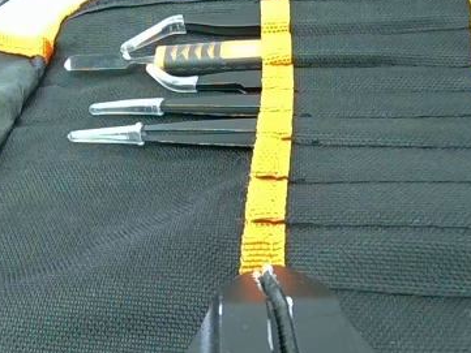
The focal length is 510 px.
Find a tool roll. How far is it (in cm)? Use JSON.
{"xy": [401, 179], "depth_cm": 12.6}
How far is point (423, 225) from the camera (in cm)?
11.5
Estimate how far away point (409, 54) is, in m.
0.160
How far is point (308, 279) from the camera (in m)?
0.097
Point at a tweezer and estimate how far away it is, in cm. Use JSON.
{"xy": [242, 22], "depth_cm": 17.8}
